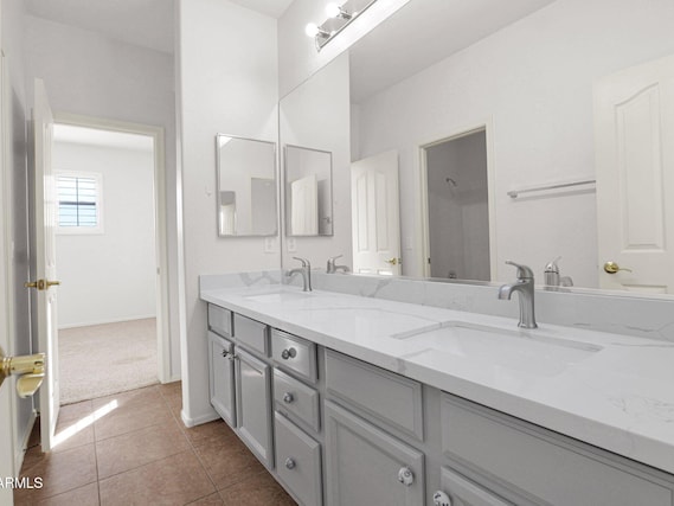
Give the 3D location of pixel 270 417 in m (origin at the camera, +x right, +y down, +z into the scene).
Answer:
(-0.28, 0.68, 1.52)

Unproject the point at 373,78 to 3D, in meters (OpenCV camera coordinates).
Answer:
(0.18, -0.84, 1.78)

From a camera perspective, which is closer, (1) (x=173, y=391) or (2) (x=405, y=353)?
(2) (x=405, y=353)

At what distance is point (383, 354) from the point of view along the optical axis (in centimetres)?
91

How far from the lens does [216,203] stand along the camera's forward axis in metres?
2.32

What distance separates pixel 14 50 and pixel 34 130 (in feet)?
1.89

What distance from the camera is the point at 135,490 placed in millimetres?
1671

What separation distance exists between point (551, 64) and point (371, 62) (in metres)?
0.91

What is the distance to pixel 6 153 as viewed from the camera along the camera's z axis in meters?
1.80

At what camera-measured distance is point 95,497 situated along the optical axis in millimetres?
1629

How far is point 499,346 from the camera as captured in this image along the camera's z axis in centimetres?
108

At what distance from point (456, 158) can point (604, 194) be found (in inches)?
20.9

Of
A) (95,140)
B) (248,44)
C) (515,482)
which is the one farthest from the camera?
(95,140)

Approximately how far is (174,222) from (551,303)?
9.02ft

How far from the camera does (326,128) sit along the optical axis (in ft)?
7.04

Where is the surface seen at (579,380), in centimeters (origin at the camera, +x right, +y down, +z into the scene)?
(47, 25, 71)

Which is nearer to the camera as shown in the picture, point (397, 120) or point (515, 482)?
point (515, 482)

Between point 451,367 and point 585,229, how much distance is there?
63cm

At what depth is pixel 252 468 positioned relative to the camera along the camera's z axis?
181 centimetres

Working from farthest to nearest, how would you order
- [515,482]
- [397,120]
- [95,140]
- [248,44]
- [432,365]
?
[95,140] → [248,44] → [397,120] → [432,365] → [515,482]

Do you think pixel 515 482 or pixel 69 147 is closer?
pixel 515 482

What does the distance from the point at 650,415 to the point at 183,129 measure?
2.37 metres

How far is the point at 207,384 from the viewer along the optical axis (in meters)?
2.28
